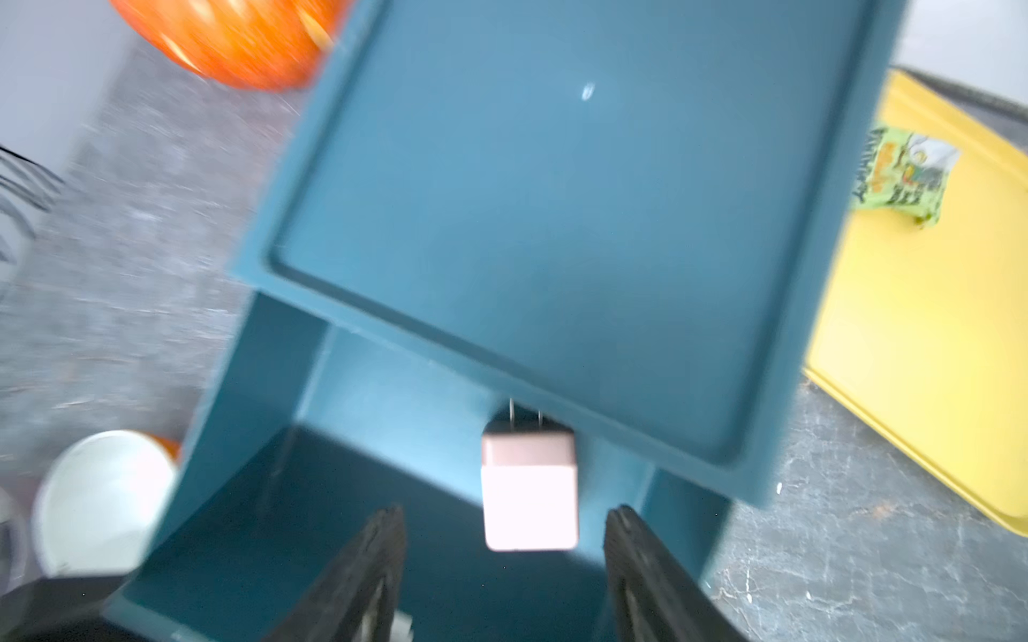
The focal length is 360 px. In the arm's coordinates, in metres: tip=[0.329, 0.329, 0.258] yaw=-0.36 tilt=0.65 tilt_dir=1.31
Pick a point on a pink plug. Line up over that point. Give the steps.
Pink plug: at (529, 501)
Going straight down, the gripper lands at: (514, 477)
Gap right in the image ≈ 0.006 m
Gap up in the image ≈ -0.008 m
Image right, in the arm's axes = (cos(yaw), sin(yaw)) = (cos(-0.36), sin(-0.36)) = (0.936, -0.352)
Image up, in the arm's axes = (-sin(yaw), cos(yaw)) = (0.352, 0.936)
Move = gap right × image right + gap up × image up = 0.006 × (0.936, -0.352) + (-0.008) × (0.352, 0.936) = (0.003, -0.010) m
New position = tip + move = (0.329, 0.329) + (0.003, -0.010) = (0.332, 0.319) m
Distance to move = √(0.003² + (-0.010)²) = 0.010 m
Lined up to begin with (within 0.02 m)? 0.010 < 0.02, so yes
